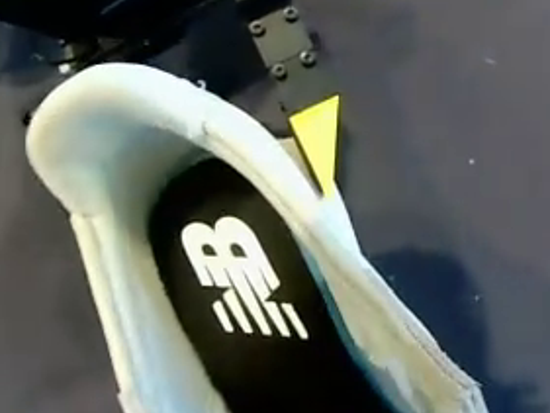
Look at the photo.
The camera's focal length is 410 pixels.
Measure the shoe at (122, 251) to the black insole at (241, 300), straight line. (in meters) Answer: 0.04 meters.
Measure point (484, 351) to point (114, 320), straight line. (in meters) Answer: 0.15 meters.
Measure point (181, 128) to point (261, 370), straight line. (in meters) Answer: 0.07 meters.
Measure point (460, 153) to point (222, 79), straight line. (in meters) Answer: 0.13 meters.
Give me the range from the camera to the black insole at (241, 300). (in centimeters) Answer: 12 centimeters.
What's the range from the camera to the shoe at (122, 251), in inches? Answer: 5 inches.
